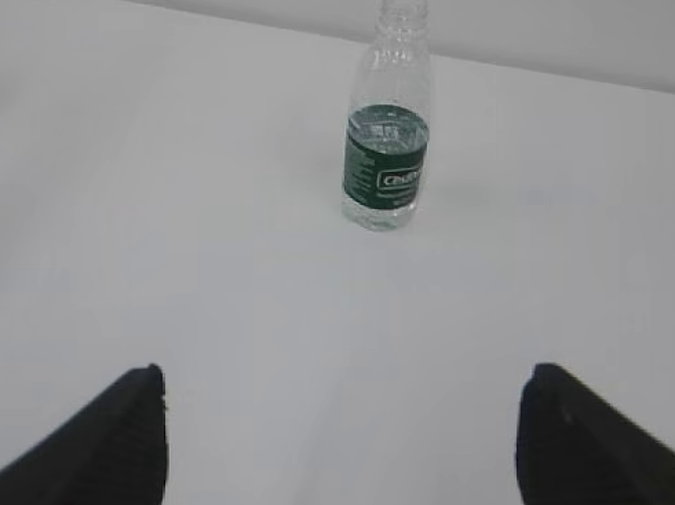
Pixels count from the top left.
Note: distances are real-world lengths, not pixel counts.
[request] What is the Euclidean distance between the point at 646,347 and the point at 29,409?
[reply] About 39.2 centimeters
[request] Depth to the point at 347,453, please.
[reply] About 39.0 centimeters
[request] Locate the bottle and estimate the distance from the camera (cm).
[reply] 386,121, 45.5 centimeters
